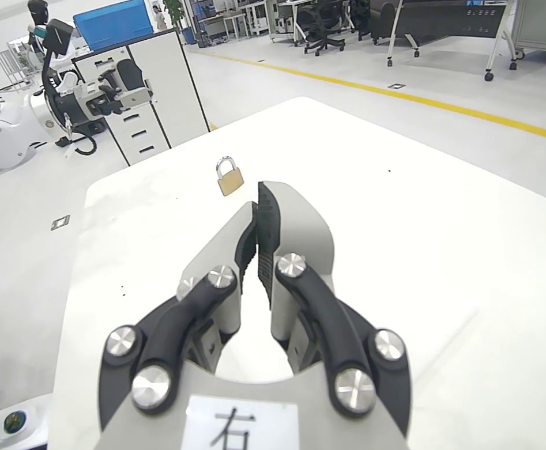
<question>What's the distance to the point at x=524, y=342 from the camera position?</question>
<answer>Maybe 224 millimeters.</answer>
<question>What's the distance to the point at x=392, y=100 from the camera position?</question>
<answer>Maybe 2183 millimeters.</answer>
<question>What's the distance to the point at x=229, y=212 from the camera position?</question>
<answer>Maybe 417 millimeters.</answer>
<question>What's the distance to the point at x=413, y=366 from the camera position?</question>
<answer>Maybe 229 millimeters.</answer>
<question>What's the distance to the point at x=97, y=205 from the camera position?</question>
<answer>Maybe 538 millimeters.</answer>
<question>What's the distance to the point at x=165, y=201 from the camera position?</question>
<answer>Maybe 485 millimeters.</answer>
